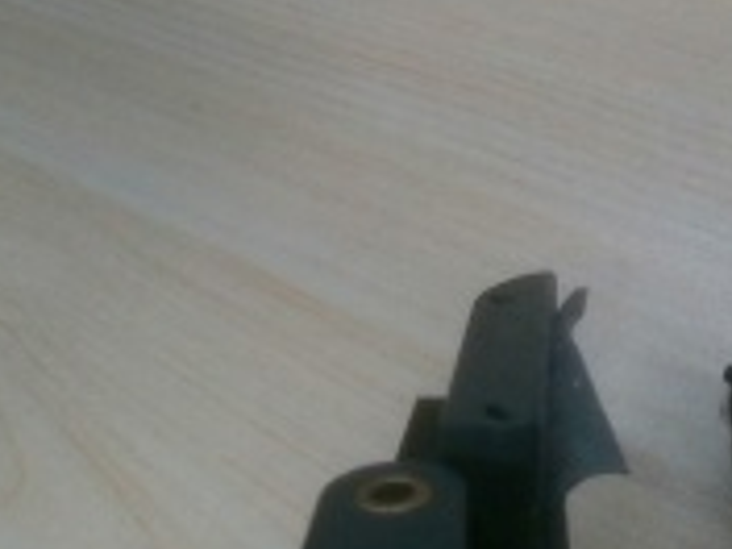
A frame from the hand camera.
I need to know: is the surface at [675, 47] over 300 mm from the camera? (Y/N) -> N
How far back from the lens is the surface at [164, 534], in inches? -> 5.7 in
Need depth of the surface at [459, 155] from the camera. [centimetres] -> 14.9 cm
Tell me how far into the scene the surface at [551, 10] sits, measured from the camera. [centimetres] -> 15.3 cm
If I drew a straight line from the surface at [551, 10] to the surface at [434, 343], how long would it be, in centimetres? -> 6.2 cm
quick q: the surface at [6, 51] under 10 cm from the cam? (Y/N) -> N
